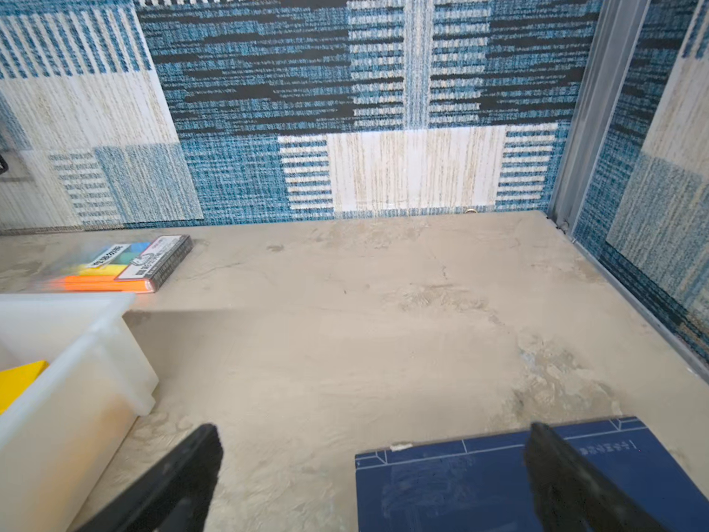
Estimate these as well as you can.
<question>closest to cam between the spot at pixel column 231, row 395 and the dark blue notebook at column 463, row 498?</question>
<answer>the dark blue notebook at column 463, row 498</answer>
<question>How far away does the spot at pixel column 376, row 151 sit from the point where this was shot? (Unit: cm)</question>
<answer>45 cm</answer>
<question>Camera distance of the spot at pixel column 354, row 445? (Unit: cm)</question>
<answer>21 cm</answer>
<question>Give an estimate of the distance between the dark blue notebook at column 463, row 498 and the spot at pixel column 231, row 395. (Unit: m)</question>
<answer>0.17 m</answer>
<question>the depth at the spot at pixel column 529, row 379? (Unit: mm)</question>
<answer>229 mm</answer>
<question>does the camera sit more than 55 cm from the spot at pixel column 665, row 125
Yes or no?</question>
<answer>no</answer>
